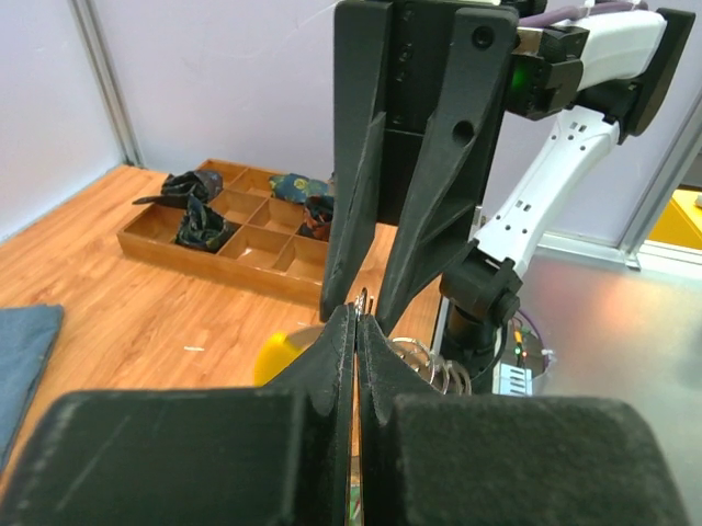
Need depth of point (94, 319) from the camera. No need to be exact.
Its depth is about 23 in.
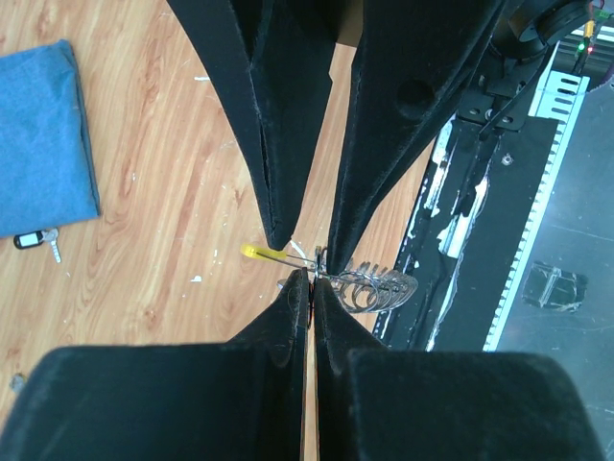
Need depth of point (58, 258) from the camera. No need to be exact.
Its depth is about 20 in.
